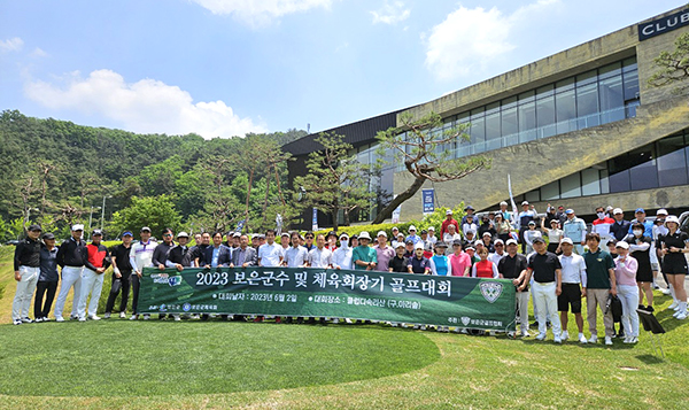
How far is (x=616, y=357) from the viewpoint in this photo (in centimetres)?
577

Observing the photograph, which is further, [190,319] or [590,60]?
[590,60]

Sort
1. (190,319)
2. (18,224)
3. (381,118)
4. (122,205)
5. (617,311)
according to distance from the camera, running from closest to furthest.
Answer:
(617,311)
(190,319)
(381,118)
(18,224)
(122,205)

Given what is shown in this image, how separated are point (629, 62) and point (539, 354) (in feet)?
69.2

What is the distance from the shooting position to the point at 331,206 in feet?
99.9

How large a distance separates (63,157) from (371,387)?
86.7m

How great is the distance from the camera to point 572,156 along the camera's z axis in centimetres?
2084

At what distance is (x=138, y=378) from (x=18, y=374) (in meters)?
1.27

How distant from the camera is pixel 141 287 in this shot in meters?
8.16

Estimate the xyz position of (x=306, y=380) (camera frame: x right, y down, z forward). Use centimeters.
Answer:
(-39, 180, 427)

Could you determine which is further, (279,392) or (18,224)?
(18,224)

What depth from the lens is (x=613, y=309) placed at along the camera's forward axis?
6.64m

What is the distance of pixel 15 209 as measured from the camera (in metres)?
51.0

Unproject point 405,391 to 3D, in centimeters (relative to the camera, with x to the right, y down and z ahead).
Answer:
(60, 182, 409)

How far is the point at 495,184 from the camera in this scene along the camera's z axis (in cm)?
2366

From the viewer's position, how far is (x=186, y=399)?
3.71 meters

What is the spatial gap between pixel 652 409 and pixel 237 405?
12.4 feet

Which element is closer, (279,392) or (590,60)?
(279,392)

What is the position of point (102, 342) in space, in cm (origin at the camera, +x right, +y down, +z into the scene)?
(-330, 188, 569)

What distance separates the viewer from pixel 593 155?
20172 millimetres

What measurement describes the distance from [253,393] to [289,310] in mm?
3839

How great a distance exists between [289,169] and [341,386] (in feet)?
123

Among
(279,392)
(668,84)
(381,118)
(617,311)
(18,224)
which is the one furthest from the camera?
(18,224)
